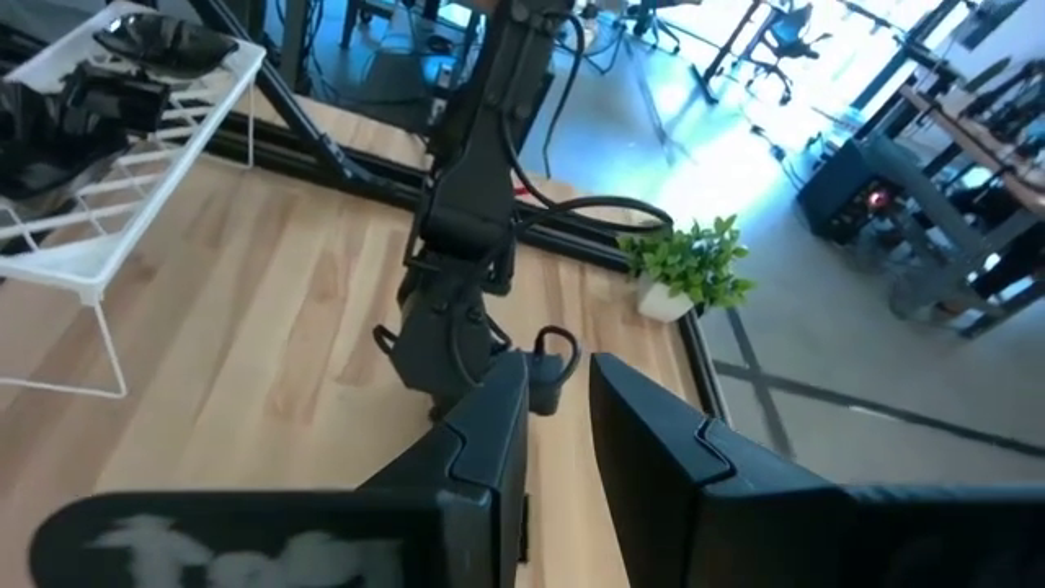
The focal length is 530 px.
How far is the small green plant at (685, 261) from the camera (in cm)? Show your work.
Physical size ≈ 9.1 cm
Edge pixels: (680, 231), (693, 302)
Apparent size = √((693 − 680)² + (302 − 231)²) = 72 px
Distance = focal length × physical size ÷ apparent size = 530 × 9.1 ÷ 72 = 67.0 cm
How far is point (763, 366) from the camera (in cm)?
222.8
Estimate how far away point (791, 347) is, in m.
2.406
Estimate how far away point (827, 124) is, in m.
4.460
